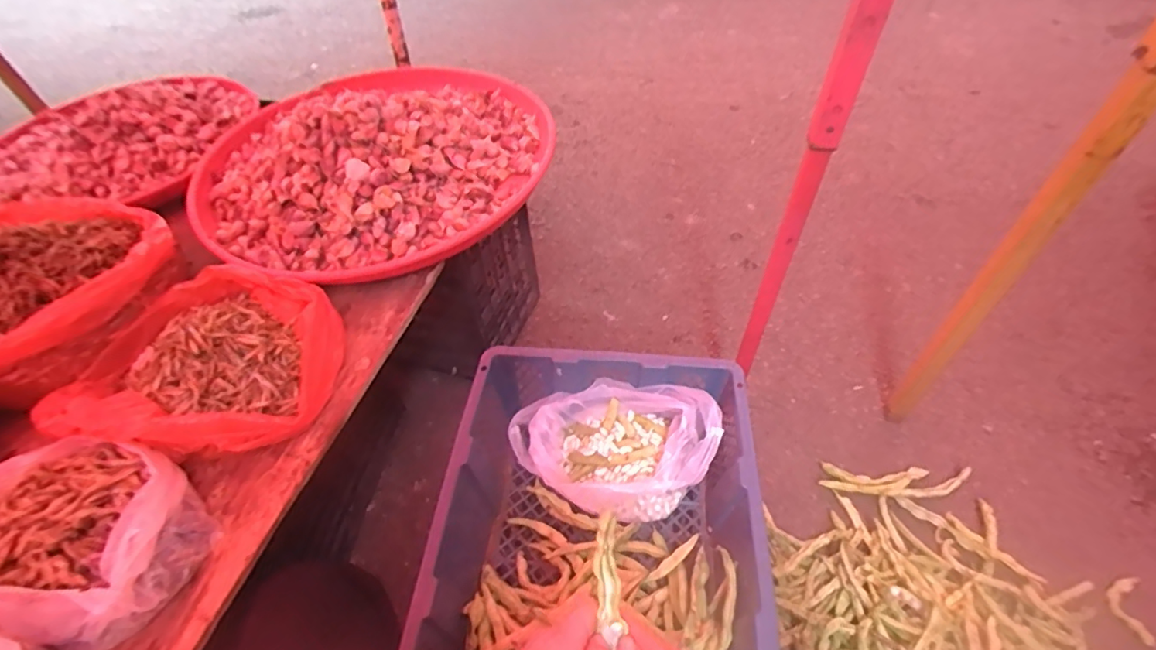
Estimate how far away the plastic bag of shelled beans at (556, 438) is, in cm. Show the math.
Opposite edges: (507, 428), (719, 448)
Physical size ≈ 28.8 cm
Apparent size = √((719 - 507)² + (448 - 428)²) = 213 px
Focal length ≈ 540 px
Depth = focal length × physical size / apparent size = 540 × 28.8 / 213 = 73.0 cm
